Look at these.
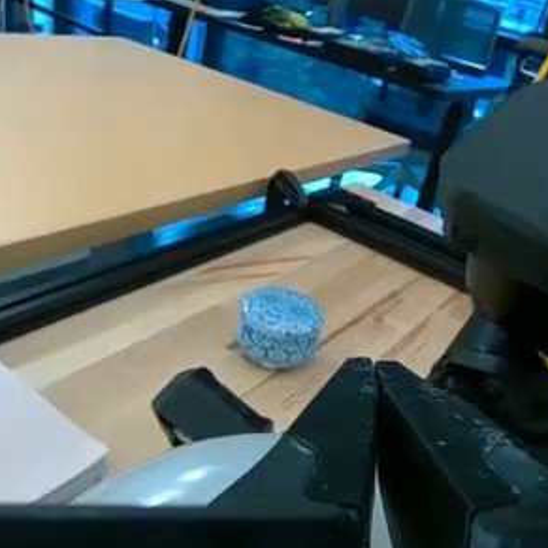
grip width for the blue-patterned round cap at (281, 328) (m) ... 0.061
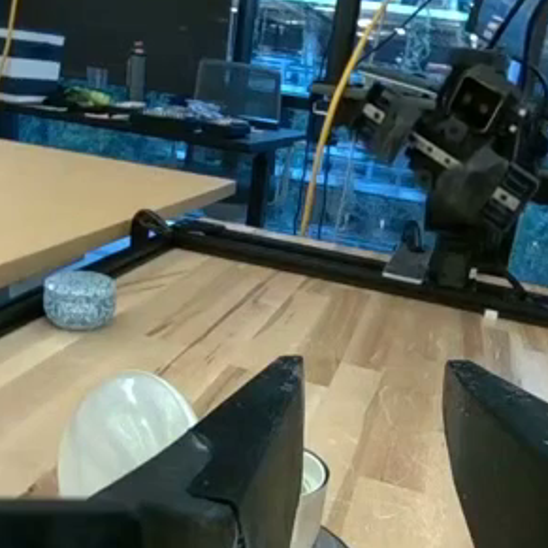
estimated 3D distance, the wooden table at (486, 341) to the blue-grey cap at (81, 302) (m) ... 0.411
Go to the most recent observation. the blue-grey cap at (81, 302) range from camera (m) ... 0.528
